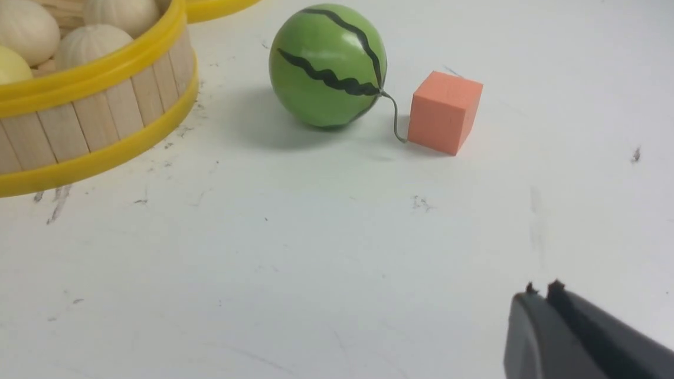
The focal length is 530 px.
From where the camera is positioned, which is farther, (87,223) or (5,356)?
(87,223)

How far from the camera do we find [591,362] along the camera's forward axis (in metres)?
0.085

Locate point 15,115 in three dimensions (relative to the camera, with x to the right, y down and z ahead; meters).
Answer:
(-0.166, -0.038, 0.277)

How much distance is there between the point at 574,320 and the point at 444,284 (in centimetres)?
17.1

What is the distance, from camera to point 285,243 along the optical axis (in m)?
0.283

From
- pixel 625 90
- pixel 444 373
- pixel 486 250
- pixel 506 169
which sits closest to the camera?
pixel 444 373

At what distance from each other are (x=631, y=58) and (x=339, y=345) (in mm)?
366

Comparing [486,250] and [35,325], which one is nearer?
[35,325]

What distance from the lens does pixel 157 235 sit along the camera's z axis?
0.285 m

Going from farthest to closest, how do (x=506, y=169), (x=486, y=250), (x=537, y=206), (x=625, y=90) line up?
(x=625, y=90) > (x=506, y=169) > (x=537, y=206) > (x=486, y=250)

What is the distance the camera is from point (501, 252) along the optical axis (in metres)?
0.282

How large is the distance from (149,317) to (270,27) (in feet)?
1.008

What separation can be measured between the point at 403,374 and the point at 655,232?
6.73 inches

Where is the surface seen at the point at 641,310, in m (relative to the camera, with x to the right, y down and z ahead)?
(0.145, 0.058, 0.256)

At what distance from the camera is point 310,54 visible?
0.313m

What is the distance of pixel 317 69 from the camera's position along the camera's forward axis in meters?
0.314

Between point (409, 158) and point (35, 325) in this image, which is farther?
point (409, 158)

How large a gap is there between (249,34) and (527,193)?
0.274 meters

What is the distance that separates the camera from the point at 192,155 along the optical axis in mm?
339

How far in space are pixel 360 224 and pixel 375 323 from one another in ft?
0.213

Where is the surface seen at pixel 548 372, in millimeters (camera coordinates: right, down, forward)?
(33, 29, 84)

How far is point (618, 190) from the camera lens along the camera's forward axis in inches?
12.68

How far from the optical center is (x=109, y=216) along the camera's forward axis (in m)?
0.295
